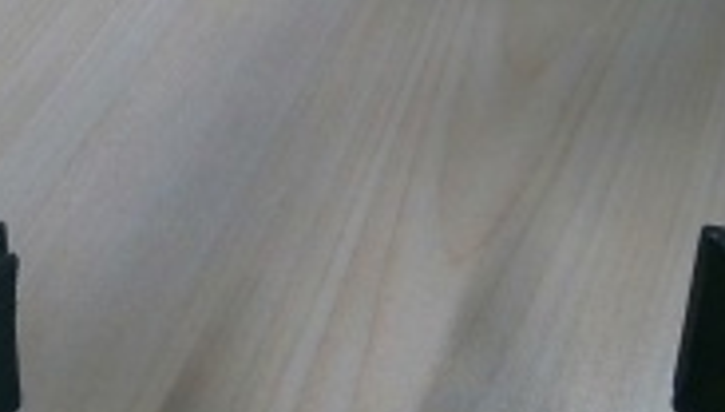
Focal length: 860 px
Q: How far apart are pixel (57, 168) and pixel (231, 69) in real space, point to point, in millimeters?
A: 38 mm
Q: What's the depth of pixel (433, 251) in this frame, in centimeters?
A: 15.1 cm
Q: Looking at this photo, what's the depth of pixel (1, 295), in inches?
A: 3.4 in
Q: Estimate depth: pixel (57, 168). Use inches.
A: 5.8 in
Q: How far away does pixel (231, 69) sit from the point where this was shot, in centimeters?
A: 16.3 cm
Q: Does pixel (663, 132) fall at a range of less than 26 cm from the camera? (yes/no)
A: yes
